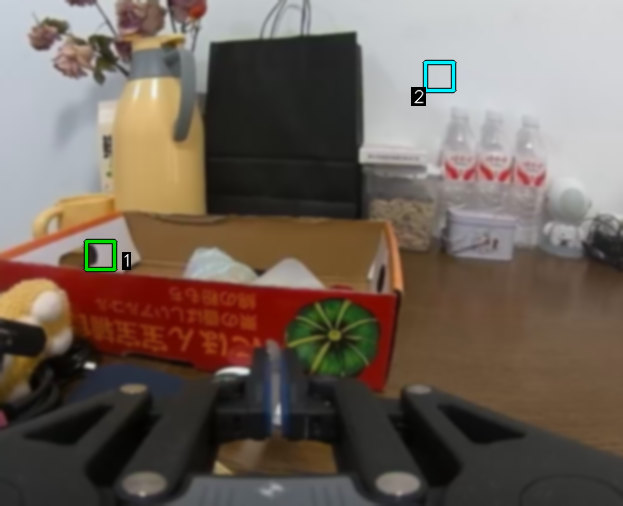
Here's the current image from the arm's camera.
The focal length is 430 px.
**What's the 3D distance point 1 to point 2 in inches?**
Somewhere around 23.6 inches.

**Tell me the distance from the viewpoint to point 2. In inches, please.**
26.7 inches.

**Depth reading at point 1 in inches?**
Somewhere near 17.4 inches.

